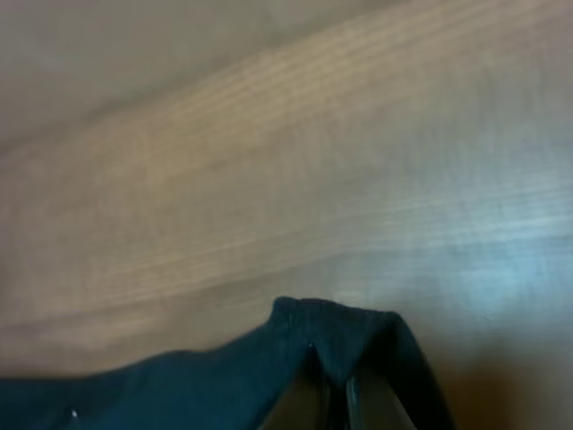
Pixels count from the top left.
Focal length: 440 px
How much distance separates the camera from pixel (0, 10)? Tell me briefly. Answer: Approximately 10.2 in.
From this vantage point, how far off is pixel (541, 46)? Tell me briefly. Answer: 8.4 in or so.
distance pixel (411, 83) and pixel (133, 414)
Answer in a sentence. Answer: The distance is about 10.3 in.
